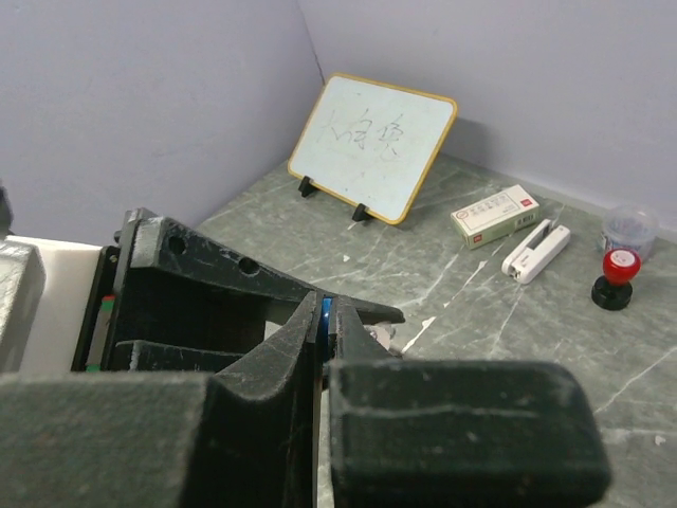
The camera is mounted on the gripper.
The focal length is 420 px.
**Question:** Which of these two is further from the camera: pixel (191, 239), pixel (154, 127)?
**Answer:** Pixel (154, 127)

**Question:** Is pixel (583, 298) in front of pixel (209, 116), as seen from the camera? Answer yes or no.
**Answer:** Yes

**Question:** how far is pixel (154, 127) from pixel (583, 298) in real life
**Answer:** 71.6cm

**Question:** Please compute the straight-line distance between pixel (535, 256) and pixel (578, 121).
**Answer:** 19.8cm

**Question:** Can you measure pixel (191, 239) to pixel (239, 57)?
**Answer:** 71.8cm

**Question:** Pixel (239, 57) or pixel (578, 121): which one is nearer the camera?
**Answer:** Pixel (578, 121)

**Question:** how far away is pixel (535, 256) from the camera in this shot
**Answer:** 54.1cm

